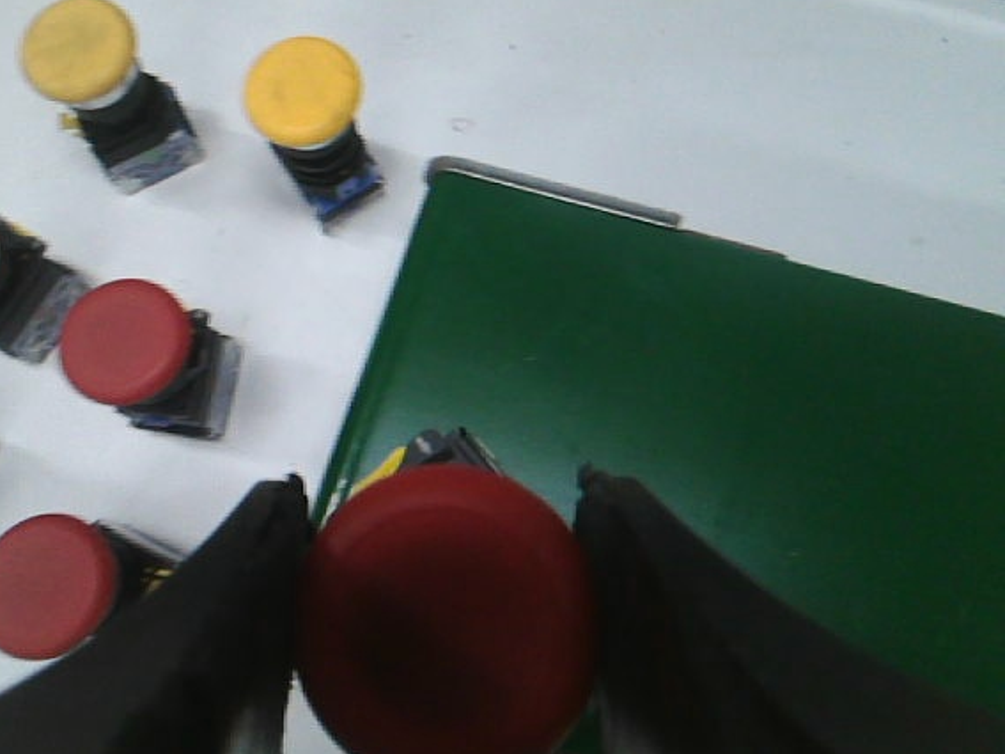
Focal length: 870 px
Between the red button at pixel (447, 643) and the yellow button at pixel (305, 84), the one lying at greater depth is the yellow button.
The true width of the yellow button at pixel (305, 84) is 3.6 cm.
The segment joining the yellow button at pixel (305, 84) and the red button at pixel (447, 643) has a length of 21.1 cm.
